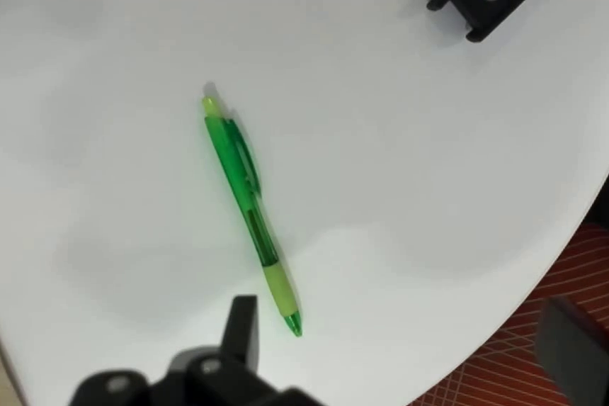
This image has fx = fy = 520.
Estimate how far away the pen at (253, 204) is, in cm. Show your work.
Real size ≈ 13.9 cm
Opposite edges: (206, 85), (302, 328)
Size in the image = sqrt((302 - 206)^2 + (328 - 85)^2) = 261 px
Distance from the camera = focal length * real size / size in the image = 520 * 13.9 / 261 = 27.7 cm
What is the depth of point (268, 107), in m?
0.249
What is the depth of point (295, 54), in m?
0.240
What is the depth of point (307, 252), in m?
0.281
